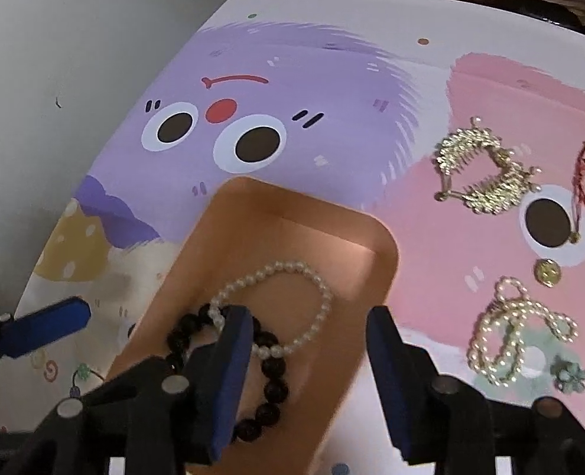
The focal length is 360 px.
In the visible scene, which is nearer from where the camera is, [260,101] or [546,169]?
[546,169]

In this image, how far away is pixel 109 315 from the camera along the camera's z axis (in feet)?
0.874

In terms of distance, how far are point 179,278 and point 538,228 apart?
0.837 ft

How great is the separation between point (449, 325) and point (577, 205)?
0.484 ft

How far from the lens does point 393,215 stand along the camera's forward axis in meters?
0.252

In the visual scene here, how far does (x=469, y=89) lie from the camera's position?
28.9cm

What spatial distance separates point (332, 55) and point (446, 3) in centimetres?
18.5

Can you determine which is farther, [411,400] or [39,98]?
[39,98]

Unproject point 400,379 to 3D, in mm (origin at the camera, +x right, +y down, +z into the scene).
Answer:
(26, 35, 81)

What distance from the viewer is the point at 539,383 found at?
0.581 feet

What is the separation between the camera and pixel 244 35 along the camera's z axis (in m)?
0.400

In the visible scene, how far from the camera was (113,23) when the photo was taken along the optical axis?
73.4 centimetres

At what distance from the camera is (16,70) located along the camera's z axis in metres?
0.543

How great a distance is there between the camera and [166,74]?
0.398 metres

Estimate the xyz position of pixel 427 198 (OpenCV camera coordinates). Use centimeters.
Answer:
(9.9, -2.8, 25.1)

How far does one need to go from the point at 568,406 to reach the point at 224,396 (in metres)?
0.222
